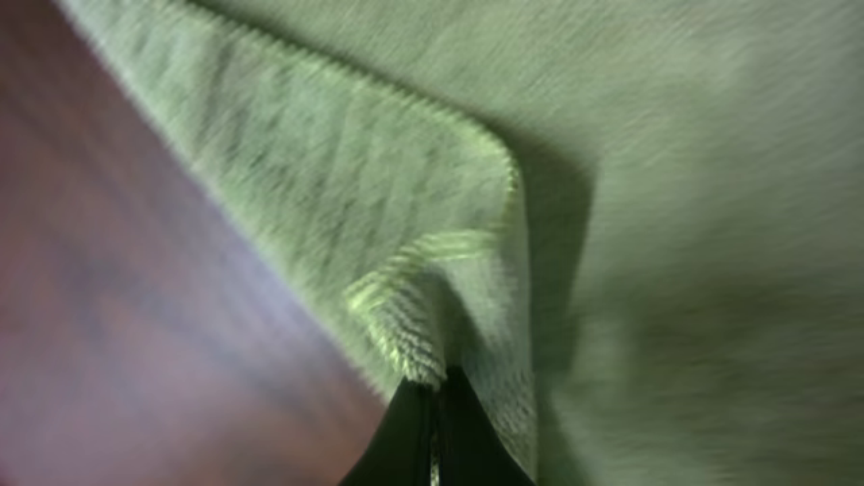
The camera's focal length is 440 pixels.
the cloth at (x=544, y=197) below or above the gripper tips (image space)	Above.
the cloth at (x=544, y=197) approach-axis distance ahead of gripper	25 mm.
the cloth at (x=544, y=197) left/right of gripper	Right.
